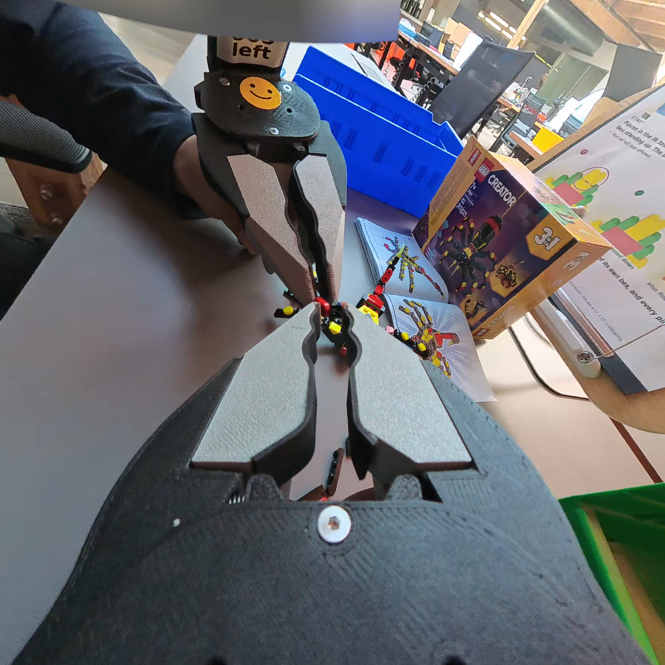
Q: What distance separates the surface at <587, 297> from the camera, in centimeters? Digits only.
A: 28.8
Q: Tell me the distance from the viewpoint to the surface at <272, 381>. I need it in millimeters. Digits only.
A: 86
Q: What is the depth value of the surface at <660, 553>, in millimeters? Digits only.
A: 245
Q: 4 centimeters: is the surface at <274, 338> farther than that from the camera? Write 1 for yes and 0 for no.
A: 1
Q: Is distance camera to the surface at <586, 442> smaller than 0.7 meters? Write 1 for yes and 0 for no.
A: 1
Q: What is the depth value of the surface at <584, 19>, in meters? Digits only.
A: 4.685
